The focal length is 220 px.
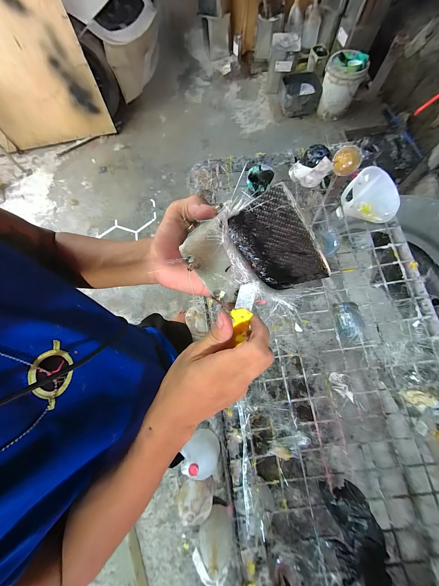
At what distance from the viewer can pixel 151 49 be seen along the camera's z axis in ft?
5.762

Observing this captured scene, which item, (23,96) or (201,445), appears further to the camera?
(23,96)

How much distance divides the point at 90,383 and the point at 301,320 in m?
0.535

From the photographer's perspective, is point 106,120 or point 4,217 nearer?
point 4,217

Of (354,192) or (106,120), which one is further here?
(106,120)

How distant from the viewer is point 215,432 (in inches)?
44.44

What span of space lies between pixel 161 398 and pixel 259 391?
0.406 metres

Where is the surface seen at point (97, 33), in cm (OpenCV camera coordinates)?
(-79.9, -169.4, 150.4)

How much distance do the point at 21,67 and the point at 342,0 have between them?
7.703 feet

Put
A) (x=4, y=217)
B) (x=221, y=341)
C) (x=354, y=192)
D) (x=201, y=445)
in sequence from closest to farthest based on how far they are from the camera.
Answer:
(x=221, y=341) → (x=4, y=217) → (x=354, y=192) → (x=201, y=445)

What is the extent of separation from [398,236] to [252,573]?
2.997 ft

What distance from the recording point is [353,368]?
22.86 inches

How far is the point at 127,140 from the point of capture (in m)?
1.909

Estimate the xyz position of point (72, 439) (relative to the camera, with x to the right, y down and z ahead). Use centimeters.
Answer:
(-14.8, 14.9, 21.6)

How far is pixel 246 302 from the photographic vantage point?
0.235 meters

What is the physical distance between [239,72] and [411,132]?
158.1 cm

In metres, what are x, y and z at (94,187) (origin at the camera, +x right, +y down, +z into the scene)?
(-0.995, -0.831, 1.777)

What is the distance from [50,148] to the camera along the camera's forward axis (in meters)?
1.854

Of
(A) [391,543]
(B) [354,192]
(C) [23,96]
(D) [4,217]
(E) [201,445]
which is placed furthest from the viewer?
(C) [23,96]

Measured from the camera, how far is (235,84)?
2.053 meters

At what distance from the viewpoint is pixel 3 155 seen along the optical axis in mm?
1760

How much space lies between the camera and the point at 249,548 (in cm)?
44.9

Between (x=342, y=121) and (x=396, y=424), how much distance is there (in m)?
2.479
